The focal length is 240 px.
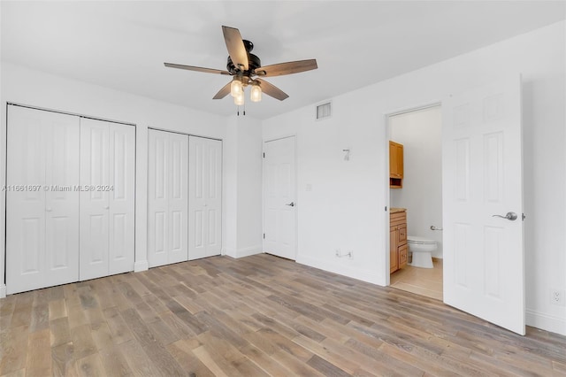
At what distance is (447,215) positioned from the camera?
8.41 ft

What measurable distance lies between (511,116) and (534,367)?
6.22 feet

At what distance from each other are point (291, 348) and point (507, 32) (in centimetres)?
326

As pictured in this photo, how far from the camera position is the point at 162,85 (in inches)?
128

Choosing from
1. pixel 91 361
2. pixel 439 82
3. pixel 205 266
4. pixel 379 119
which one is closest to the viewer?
pixel 91 361

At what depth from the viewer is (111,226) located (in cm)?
343

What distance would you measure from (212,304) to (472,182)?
9.46ft

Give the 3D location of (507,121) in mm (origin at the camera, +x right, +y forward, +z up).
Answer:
(1952, 2119, 581)

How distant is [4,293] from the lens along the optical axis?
8.89 feet

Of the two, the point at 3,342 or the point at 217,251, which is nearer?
the point at 3,342

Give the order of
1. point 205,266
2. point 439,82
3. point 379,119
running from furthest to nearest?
point 205,266, point 379,119, point 439,82

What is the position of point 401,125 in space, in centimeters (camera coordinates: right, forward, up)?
(236, 488, 127)

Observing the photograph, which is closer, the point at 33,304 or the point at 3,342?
the point at 3,342

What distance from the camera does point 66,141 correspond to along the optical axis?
3111mm

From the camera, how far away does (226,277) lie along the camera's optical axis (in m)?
3.39

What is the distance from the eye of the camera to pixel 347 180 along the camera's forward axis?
3465 millimetres

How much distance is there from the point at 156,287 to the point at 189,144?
231 cm

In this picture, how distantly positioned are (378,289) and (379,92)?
2.48 meters

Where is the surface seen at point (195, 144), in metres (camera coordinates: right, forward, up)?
(-1.54, 4.27, 0.77)

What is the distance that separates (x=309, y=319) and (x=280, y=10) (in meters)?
2.63

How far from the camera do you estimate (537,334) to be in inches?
79.6

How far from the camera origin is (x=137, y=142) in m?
3.64

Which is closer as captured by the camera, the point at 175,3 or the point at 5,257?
the point at 175,3
